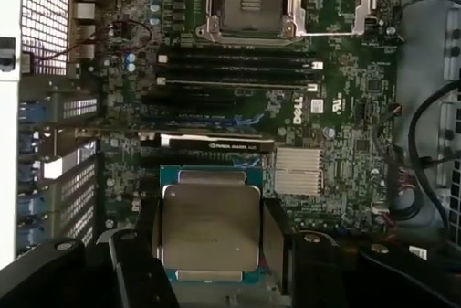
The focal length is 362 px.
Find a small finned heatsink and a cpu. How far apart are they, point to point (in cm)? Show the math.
Small finned heatsink: at (297, 170), depth ~ 34.6 cm
Cpu: at (210, 228), depth ~ 15.7 cm
Gap in the image plane ~ 9.8 cm
Depth gap = 34.6 - 15.7 = 18.9 cm
Distance = sqrt(gap in the image plane**2 + depth gap**2) = sqrt(9.8**2 + 18.9**2) = 21.3 cm
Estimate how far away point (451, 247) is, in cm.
34.7
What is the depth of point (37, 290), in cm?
8.8
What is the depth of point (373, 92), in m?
0.347
